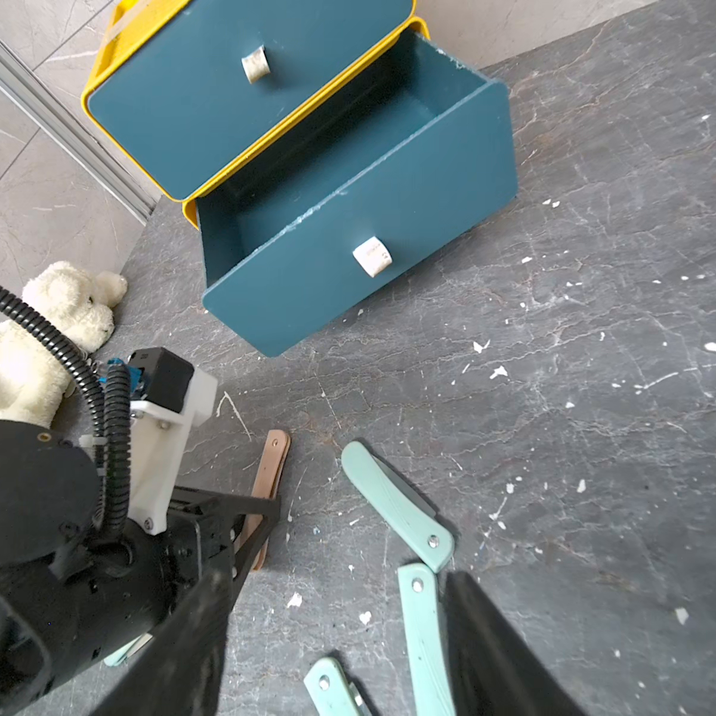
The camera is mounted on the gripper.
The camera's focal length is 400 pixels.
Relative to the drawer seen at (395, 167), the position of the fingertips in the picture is lower.
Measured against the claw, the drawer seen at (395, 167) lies right.
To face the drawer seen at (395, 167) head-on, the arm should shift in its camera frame up.
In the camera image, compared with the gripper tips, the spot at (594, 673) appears lower.
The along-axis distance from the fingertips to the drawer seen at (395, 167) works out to 0.19 m.
